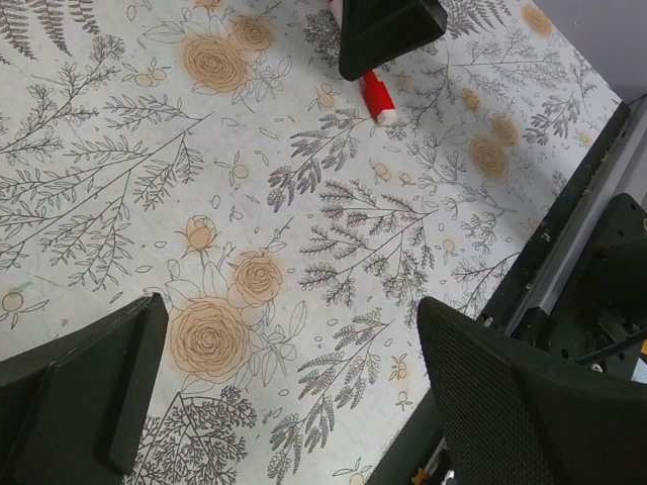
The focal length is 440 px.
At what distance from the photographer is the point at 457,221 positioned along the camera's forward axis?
0.314 metres

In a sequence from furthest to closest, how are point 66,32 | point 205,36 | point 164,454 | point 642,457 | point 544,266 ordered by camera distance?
point 544,266 → point 205,36 → point 66,32 → point 164,454 → point 642,457

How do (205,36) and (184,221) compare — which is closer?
(184,221)

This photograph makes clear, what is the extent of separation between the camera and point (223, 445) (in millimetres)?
198

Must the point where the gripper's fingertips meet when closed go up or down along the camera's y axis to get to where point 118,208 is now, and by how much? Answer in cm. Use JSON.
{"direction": "up", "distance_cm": 3.8}

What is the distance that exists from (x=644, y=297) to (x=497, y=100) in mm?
191

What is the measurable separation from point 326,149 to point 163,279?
0.445 ft

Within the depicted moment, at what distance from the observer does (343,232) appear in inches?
10.58

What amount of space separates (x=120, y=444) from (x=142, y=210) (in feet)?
0.456

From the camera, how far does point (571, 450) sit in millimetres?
68

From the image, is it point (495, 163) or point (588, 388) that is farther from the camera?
point (495, 163)

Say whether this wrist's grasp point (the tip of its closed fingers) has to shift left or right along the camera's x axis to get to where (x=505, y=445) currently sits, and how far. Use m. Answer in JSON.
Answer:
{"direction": "right", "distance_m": 0.049}

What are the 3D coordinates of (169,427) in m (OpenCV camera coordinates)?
(-0.070, 0.084, 0.191)

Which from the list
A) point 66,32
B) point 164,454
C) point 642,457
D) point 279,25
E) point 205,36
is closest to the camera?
point 642,457

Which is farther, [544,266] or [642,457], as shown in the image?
[544,266]

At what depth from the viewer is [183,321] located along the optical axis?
20.9 cm

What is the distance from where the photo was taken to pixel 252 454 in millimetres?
202

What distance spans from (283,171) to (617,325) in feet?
0.871

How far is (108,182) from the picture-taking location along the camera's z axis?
0.712 ft

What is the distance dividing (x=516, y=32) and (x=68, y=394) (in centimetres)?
49.1

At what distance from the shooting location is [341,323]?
24.6cm

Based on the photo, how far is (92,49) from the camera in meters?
0.239

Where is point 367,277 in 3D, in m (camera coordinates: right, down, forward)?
(0.026, 0.021, 0.265)

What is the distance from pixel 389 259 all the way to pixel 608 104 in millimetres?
349

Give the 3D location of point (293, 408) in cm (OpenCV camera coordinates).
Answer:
(-1.5, 8.4, 21.8)

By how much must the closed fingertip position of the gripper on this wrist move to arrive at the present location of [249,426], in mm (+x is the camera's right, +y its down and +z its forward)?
(-24, 69, 57)

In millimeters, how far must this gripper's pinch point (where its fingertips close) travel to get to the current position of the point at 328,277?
106
